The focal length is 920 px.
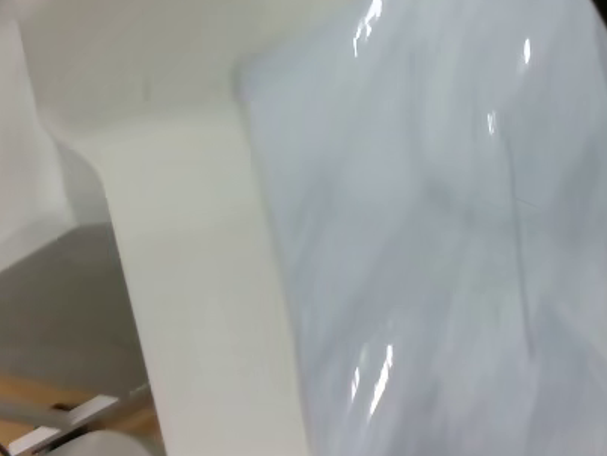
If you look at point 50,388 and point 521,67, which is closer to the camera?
point 521,67

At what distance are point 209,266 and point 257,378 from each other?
0.171 ft

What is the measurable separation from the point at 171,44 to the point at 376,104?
116mm

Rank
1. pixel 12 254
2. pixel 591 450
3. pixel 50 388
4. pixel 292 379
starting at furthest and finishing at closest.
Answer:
pixel 50 388, pixel 12 254, pixel 292 379, pixel 591 450

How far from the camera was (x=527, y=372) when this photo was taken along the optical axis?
0.966 feet

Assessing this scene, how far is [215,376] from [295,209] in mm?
72

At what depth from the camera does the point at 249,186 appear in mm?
377

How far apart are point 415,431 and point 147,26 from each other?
230mm

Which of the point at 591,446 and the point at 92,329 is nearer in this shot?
the point at 591,446

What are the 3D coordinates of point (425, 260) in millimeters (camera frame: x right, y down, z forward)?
(43, 12, 325)

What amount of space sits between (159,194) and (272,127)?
0.060 metres

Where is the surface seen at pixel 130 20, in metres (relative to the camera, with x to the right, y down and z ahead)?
(-0.082, -0.099, 0.435)

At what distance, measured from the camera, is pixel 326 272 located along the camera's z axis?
34.6 centimetres

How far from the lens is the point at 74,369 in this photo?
1.083 m

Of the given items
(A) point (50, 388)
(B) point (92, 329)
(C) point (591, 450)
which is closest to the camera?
(C) point (591, 450)

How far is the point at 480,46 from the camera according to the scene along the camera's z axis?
33.4 centimetres

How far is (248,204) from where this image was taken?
375 millimetres

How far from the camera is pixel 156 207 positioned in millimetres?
398

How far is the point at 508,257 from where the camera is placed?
12.14 inches

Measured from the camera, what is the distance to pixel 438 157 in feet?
1.088

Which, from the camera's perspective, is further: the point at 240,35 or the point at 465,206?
the point at 240,35

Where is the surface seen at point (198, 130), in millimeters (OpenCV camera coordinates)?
(-45, -42, 398)

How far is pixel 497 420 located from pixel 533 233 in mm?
62
